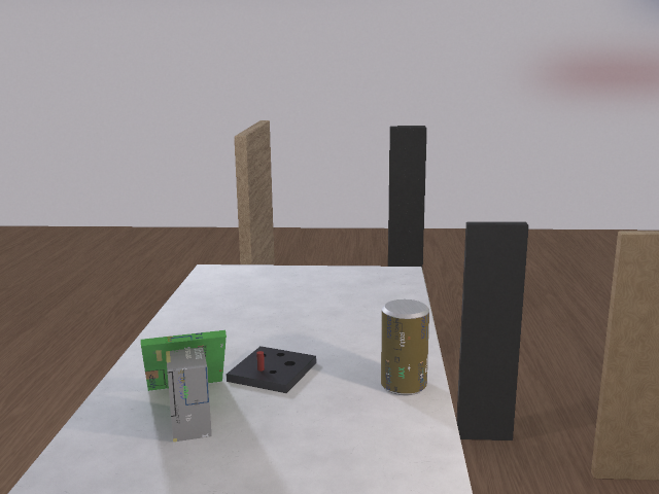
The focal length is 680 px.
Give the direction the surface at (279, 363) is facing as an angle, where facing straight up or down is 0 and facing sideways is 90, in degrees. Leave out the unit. 1
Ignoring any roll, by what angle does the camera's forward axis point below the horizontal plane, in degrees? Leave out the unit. 16
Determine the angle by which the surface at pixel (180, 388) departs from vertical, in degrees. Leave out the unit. 0
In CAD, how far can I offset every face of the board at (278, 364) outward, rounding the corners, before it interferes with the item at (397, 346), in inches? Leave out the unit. 4.5
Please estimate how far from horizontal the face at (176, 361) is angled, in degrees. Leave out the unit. 0
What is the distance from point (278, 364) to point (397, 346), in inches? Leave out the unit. 7.8
